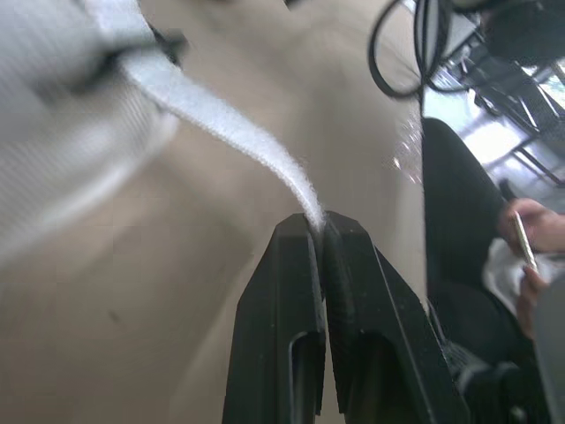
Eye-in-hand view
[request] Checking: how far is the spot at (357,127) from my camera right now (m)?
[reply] 0.244
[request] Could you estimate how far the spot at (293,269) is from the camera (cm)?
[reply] 6.7
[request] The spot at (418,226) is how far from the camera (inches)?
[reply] 8.3
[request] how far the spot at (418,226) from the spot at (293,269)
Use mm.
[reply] 164
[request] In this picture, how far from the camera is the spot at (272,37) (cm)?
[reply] 25.6
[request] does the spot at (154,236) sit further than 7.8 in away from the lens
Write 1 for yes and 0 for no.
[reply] 0
